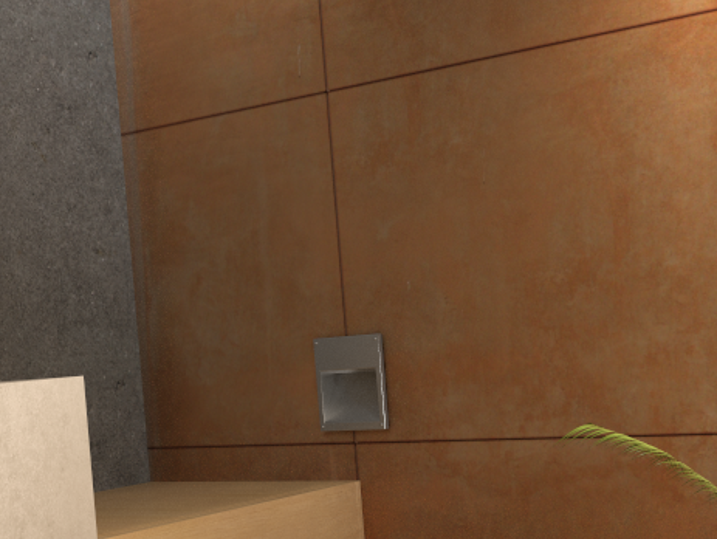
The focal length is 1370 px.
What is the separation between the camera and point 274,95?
394 centimetres

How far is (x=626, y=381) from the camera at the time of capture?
3.32 meters

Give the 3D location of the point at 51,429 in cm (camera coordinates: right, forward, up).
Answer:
(-65, 288, -34)

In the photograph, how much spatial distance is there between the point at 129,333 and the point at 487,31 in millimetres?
1470

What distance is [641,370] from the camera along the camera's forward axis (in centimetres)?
330

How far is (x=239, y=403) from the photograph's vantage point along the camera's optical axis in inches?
158

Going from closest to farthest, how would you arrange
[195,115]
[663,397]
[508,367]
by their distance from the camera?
[663,397] → [508,367] → [195,115]

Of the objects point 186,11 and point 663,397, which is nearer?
point 663,397

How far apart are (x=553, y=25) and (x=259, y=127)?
3.12 ft

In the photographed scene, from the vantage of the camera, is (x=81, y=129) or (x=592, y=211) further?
(x=81, y=129)

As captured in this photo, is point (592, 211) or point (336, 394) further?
point (336, 394)

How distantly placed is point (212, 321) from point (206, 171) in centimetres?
44

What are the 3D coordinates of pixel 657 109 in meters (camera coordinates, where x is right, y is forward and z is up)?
(0.70, 3.28, 0.37)

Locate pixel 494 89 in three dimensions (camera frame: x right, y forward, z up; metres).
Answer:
(0.35, 3.53, 0.45)

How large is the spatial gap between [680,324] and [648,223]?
252 mm

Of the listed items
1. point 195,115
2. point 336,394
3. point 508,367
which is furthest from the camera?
point 195,115

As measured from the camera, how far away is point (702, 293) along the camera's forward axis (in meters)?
3.21

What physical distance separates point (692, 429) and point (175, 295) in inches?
65.6

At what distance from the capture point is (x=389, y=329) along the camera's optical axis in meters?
3.72

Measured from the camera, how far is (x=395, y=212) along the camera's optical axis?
370cm

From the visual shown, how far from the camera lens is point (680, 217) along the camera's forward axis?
324 cm

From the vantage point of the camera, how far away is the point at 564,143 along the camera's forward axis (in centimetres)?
342

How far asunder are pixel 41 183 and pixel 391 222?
3.44ft
